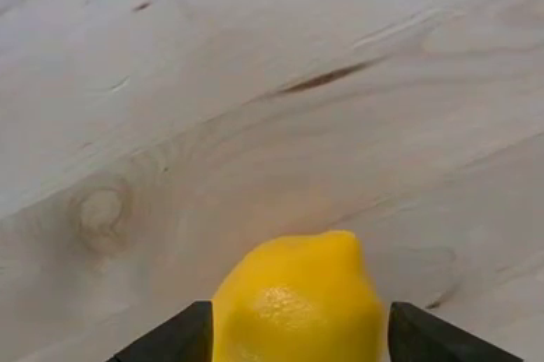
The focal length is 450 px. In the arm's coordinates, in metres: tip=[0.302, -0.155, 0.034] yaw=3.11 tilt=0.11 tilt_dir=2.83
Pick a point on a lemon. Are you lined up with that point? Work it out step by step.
Lemon: pixel (299, 312)
Spot straight below the gripper: (284, 311)
Offset right in the image ≈ 0.003 m
Offset up in the image ≈ -0.001 m
Image right, in the arm's axes = (cos(yaw), sin(yaw)) = (cos(3.11), sin(3.11)) = (-1.000, 0.032)
Image up, in the arm's axes = (-sin(yaw), cos(yaw)) = (-0.032, -1.000)
Move = offset right × image right + offset up × image up = 0.003 × (-1.000, 0.032) + (-0.001) × (-0.032, -1.000) = (-0.003, 0.001) m
New position = tip + move = (0.302, -0.155) + (-0.003, 0.001) = (0.299, -0.154) m
Distance to move = √((-0.003)² + 0.001²) = 0.003 m
Lined up (within 0.02 m)? 0.003 < 0.02, so yes
